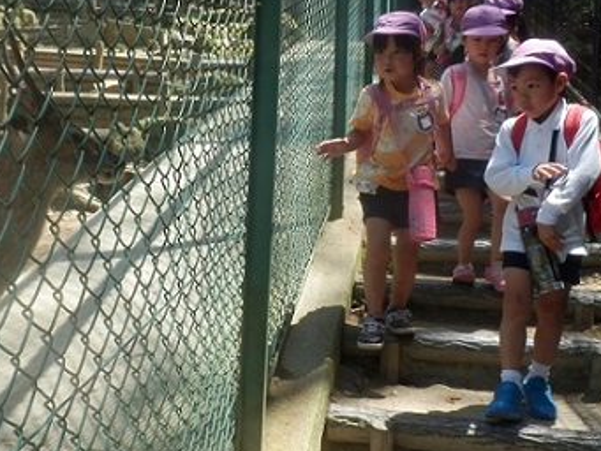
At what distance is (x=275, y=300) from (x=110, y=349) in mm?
1126

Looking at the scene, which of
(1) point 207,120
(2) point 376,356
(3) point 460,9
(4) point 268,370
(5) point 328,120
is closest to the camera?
(1) point 207,120

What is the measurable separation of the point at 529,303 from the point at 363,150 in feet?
3.74

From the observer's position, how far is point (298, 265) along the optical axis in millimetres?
5400

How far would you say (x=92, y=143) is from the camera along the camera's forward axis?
3.04 metres

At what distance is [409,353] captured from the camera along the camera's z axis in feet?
17.5

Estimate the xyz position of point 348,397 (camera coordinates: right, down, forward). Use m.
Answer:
(0.22, 0.79, 5.04)

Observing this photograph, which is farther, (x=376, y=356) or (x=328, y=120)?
(x=328, y=120)

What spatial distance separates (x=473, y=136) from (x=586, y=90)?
517 cm

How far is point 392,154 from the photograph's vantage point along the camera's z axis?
5.19m

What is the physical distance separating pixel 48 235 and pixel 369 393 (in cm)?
169

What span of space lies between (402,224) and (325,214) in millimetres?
1587

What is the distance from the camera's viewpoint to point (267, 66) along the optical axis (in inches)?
138

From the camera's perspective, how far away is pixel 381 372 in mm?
5352

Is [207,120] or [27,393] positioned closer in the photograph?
[207,120]

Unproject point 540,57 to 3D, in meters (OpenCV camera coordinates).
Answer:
(0.95, -0.67, 4.40)

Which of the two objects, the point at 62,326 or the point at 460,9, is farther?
the point at 460,9

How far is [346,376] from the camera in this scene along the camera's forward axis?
17.3ft

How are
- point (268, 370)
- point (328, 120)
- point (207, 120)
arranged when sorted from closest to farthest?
point (207, 120) → point (268, 370) → point (328, 120)

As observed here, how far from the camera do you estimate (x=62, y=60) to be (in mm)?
1869

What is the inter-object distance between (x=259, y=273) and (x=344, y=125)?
352cm

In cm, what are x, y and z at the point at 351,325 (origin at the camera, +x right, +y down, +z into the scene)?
(25, 50, 550)

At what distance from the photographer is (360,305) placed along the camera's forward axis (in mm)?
5995
